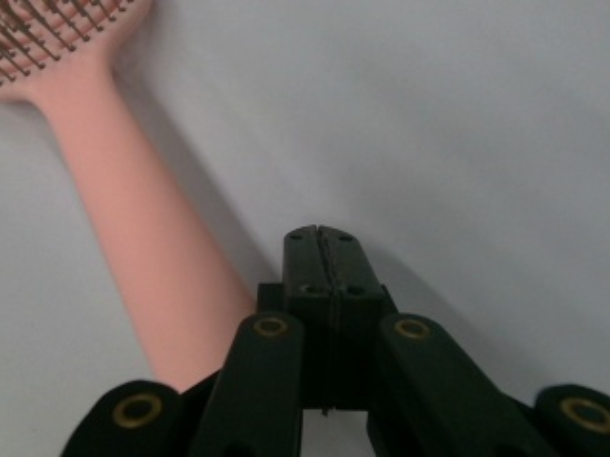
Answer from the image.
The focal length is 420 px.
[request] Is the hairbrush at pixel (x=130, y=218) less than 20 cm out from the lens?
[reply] yes
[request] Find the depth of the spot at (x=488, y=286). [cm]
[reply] Estimated at 11.2 cm.
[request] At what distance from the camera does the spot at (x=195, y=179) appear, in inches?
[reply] Looks like 4.8 in.
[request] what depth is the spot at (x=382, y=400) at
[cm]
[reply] 7.2 cm from the camera.
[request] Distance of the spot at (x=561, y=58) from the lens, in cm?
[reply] 12.7 cm, roughly.
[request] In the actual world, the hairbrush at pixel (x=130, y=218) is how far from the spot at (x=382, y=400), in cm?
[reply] ~6.5 cm
